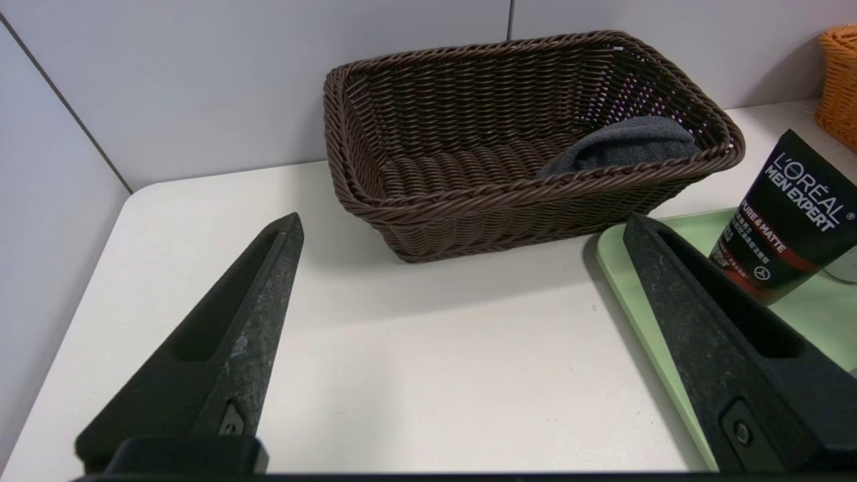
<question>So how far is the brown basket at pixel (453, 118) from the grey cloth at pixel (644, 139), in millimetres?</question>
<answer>180</answer>
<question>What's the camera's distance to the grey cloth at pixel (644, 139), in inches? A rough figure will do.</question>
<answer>13</answer>
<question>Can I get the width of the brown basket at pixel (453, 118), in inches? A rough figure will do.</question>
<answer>7</answer>
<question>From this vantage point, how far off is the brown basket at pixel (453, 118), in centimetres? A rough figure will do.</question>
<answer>43</answer>
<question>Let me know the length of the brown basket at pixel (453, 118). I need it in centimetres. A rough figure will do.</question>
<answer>30</answer>
